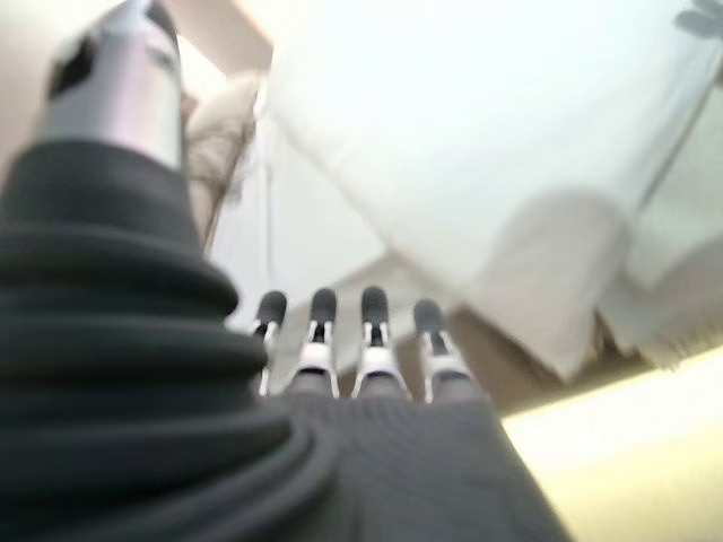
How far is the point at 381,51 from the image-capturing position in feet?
1.692

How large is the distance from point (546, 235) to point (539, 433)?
0.334m

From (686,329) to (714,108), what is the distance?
0.670 feet

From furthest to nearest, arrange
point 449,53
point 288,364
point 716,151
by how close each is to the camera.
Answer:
point 288,364, point 449,53, point 716,151

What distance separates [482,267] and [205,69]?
2.600 m

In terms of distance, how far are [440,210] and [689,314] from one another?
0.831 ft

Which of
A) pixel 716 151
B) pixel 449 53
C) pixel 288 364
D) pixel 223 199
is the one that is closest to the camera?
pixel 716 151

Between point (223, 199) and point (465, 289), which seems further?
point (223, 199)

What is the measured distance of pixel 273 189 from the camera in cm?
79.9

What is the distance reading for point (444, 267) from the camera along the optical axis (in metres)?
0.374

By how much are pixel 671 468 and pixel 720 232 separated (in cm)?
31.2

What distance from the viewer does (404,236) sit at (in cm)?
40.0

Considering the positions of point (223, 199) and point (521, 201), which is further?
point (223, 199)

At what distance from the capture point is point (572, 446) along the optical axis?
47.4 centimetres

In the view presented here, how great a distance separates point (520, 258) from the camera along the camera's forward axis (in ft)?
1.086

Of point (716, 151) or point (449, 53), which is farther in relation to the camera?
point (449, 53)

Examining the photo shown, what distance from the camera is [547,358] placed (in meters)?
0.358

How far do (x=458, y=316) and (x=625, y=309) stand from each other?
7.88 inches

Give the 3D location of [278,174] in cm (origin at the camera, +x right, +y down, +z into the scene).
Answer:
(-13.2, -24.7, 82.6)

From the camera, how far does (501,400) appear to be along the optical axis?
46.1 centimetres

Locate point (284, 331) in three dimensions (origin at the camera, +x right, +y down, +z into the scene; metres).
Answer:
(-0.084, 0.098, 0.588)

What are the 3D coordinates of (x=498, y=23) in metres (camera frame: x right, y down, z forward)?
(0.188, -0.285, 0.378)

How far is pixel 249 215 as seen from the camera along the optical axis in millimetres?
818
